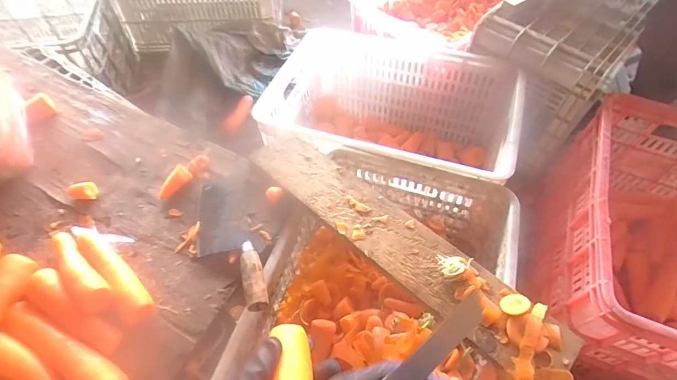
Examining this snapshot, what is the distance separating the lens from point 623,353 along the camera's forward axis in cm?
60.4

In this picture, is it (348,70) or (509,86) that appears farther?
(348,70)

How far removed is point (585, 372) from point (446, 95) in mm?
657

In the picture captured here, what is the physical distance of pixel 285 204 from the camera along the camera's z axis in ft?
2.004

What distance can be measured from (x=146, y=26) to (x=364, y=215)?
1.101 m

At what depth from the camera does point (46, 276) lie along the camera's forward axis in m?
0.505

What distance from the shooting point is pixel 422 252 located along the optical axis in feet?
1.816

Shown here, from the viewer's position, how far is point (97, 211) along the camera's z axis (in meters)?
0.602

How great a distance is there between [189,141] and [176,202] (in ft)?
0.469

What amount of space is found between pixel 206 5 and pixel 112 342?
112.1cm

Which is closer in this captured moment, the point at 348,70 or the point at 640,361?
the point at 640,361

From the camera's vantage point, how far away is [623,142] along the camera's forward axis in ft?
2.731

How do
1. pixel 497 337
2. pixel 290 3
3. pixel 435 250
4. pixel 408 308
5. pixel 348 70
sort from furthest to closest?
1. pixel 290 3
2. pixel 348 70
3. pixel 408 308
4. pixel 435 250
5. pixel 497 337

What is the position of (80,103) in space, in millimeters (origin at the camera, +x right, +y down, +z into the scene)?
(-505, -169, 733)

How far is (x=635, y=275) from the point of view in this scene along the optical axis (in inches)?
32.04

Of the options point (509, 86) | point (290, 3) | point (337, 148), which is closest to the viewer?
point (337, 148)

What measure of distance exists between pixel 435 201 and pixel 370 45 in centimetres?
44.2

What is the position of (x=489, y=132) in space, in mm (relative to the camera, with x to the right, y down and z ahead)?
(391, -149, 967)

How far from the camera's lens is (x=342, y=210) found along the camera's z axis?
59.8 centimetres

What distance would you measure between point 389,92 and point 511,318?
2.178 ft

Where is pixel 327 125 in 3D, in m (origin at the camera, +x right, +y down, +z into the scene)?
(-0.030, -0.171, 0.990)

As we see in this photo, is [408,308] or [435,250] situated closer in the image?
[435,250]

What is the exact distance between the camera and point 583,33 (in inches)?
31.49
